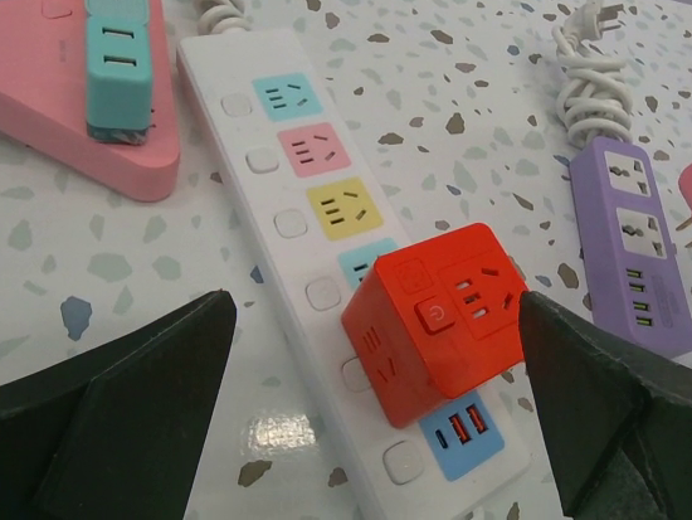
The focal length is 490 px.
1. In this shot, which object is farther from the gripper's fingertips, the purple power strip located at column 638, row 299 or the red cube adapter located at column 432, row 315?
the purple power strip
2. Of the pink triangular socket block located at column 37, row 32 and the long white power strip located at column 316, row 214, which would the gripper's fingertips have to travel farther to reach?
the pink triangular socket block
3. Would the fingertips end up short of the teal adapter located at column 118, row 44 if the gripper moved forward exactly 70 mm? (Y/N)
Y
4. is the teal adapter located at column 118, row 44 on the right or left of the robot hand in this shot?
left
